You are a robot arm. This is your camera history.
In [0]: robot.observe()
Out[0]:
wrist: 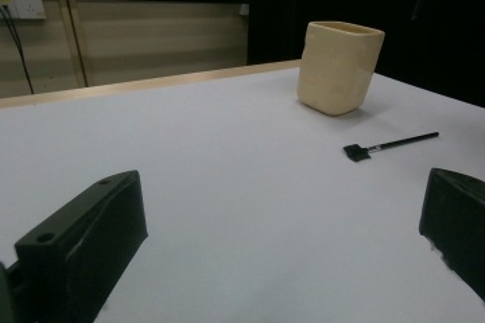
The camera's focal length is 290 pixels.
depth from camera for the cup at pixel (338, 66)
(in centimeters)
36.7
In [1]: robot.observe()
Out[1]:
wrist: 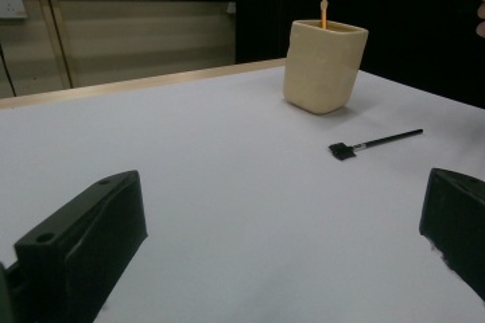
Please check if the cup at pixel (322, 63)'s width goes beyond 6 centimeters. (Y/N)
Y
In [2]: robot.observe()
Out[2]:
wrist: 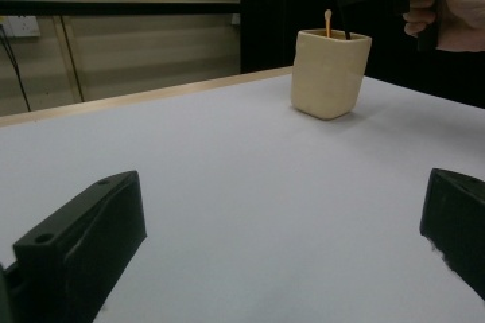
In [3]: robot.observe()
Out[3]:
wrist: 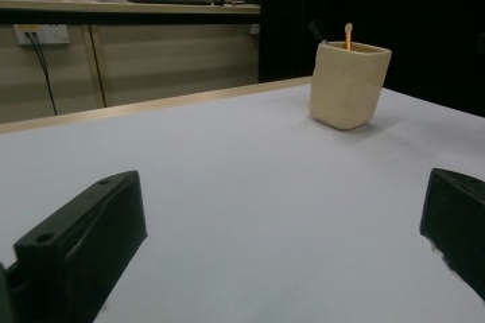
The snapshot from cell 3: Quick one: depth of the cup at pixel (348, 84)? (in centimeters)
38.9
